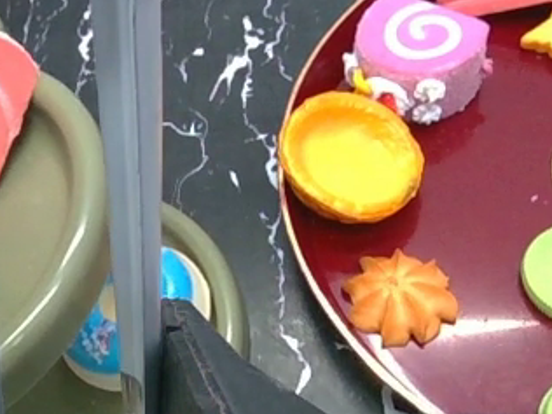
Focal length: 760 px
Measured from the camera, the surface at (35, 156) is 227 millimetres away.
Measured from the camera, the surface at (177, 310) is 135 millimetres away.
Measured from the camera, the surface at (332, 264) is 347 millimetres away.
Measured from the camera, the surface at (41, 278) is 193 millimetres away.
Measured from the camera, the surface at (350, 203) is 337 millimetres away.
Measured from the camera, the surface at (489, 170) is 368 millimetres away.
